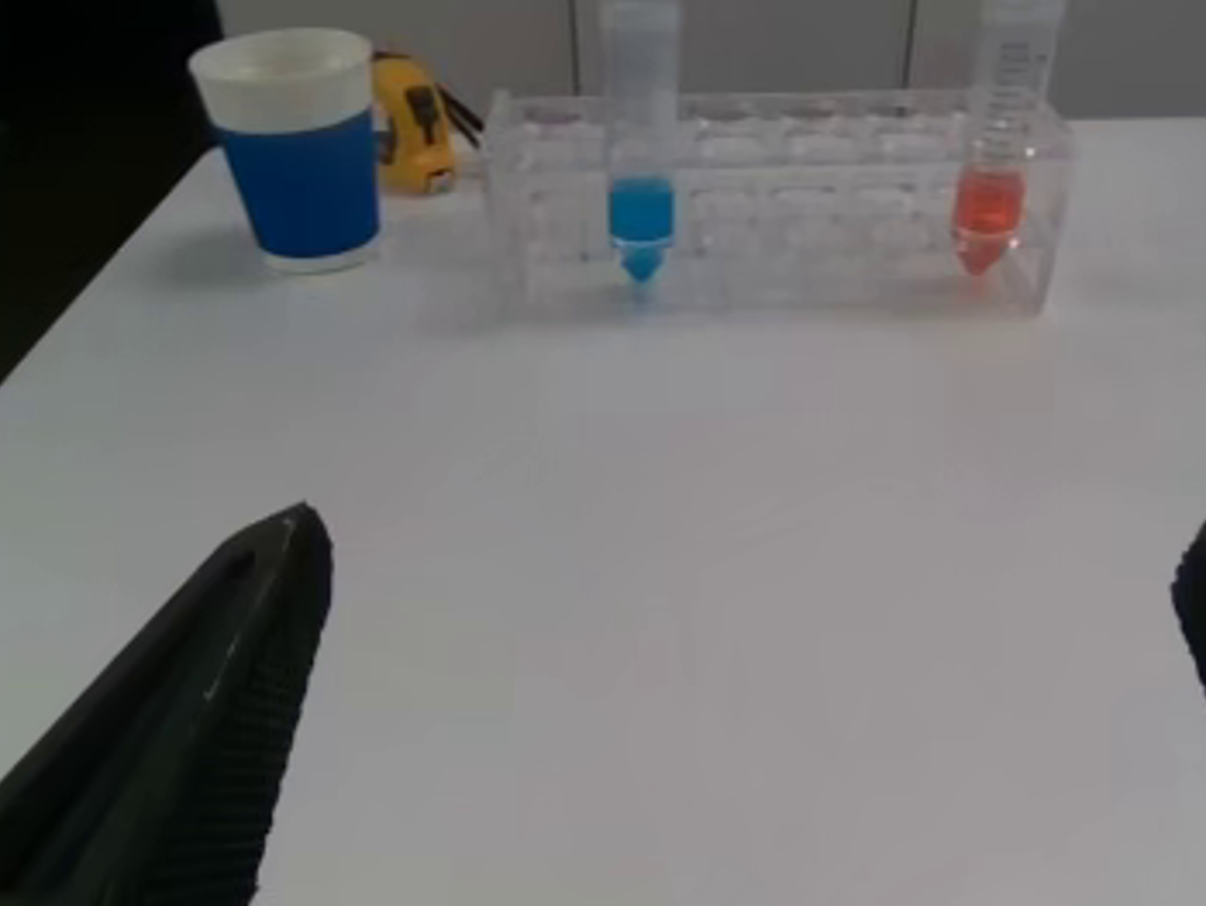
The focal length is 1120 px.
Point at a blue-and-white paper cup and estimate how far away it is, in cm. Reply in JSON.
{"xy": [280, 80], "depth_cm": 45.9}
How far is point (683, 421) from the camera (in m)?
0.419
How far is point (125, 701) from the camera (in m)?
0.085
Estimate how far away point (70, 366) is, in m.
0.464
